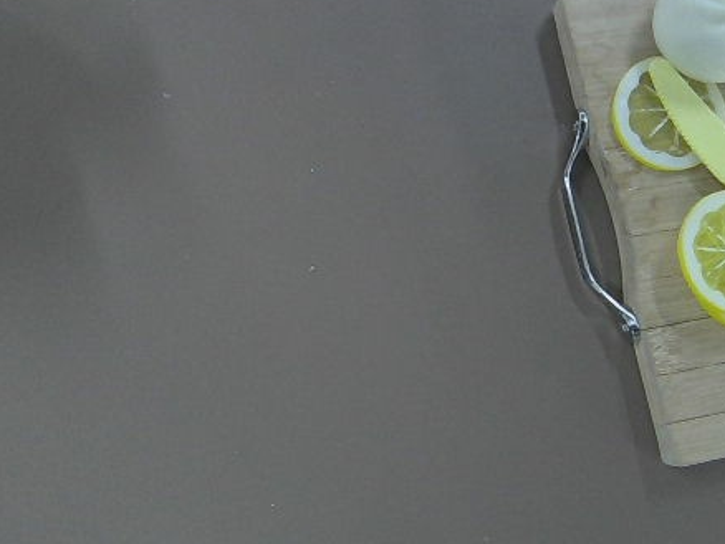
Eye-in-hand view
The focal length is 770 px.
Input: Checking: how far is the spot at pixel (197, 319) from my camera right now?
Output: 35.0 centimeters
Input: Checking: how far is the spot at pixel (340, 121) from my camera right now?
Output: 37.4 centimeters
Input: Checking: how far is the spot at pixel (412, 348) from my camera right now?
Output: 35.5 centimeters
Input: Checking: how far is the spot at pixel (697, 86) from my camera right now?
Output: 37.7 centimeters
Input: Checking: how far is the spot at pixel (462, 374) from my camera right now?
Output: 35.4 centimeters
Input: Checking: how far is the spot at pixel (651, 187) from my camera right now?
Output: 36.8 centimeters
